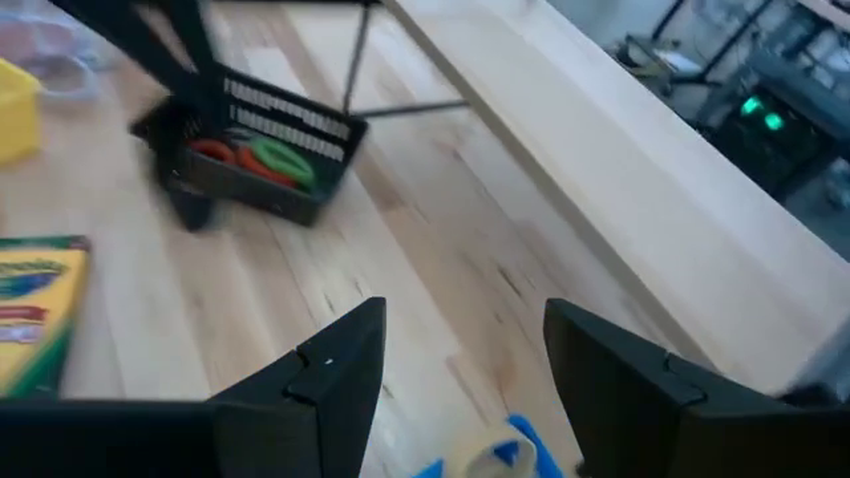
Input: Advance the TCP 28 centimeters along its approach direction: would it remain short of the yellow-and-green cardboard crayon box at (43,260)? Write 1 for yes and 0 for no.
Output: 0
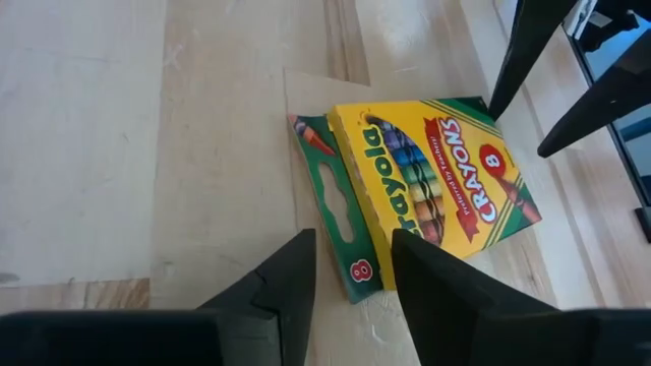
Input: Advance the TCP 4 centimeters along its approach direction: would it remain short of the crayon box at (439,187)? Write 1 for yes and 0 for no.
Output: 0
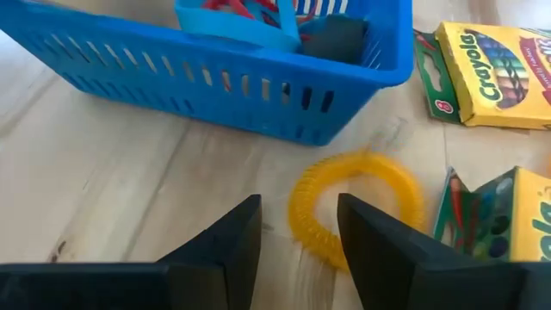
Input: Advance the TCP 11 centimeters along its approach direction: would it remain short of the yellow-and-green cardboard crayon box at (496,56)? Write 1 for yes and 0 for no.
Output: 0
